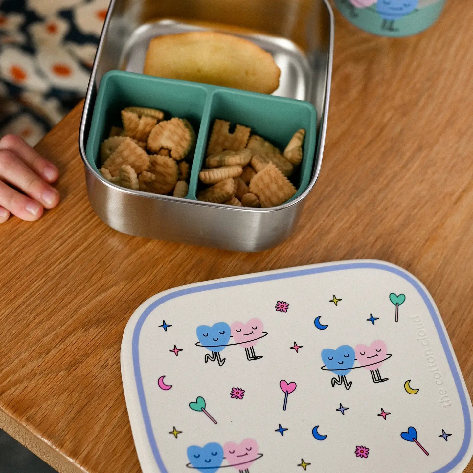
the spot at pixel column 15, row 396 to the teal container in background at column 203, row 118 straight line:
172 mm.
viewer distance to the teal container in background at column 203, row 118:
420 mm.
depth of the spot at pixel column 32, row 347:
386 mm.
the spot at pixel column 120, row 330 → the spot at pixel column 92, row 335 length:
14 mm.
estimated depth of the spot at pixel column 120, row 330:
394 mm.
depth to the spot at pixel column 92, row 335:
392 mm.
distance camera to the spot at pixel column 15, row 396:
374 mm.
